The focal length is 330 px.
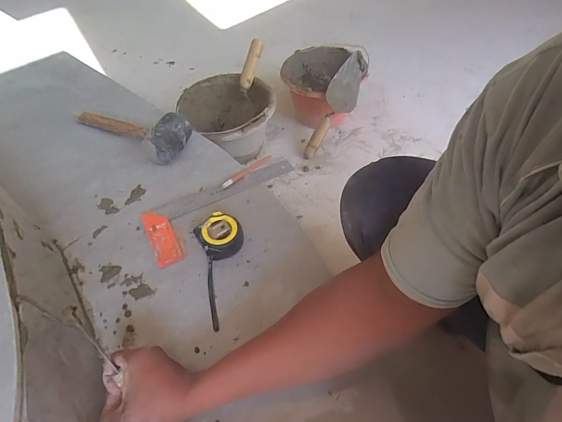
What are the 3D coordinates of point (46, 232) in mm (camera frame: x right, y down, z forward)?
(-399, 36, 564)

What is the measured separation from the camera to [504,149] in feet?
0.733

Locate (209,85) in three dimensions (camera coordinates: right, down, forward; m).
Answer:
(-0.198, -0.348, 0.918)

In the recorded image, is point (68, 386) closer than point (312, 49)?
Yes

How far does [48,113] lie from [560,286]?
39.24 inches

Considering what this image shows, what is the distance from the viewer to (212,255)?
52.8cm

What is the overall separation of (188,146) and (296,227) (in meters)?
0.302

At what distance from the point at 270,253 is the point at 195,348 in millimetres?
180

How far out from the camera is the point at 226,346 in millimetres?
464

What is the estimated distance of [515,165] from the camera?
215mm

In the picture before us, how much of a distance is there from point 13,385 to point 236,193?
421mm

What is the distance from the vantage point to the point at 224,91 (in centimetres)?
93.5

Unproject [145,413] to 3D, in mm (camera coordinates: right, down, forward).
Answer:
(-146, 217, 359)

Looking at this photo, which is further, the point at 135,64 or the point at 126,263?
the point at 135,64

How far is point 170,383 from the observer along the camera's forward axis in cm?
37.2

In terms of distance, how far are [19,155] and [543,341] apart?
87.0 centimetres

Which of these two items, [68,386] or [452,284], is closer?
[452,284]

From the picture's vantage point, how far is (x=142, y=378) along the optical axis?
0.370 m

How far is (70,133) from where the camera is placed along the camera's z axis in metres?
0.742

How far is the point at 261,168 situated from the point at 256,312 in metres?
0.296

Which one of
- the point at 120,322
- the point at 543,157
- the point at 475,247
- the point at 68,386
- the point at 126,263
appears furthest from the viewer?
the point at 126,263

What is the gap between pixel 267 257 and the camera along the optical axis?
550 millimetres

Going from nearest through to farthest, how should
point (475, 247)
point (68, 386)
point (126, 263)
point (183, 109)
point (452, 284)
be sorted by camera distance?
point (475, 247), point (452, 284), point (68, 386), point (126, 263), point (183, 109)
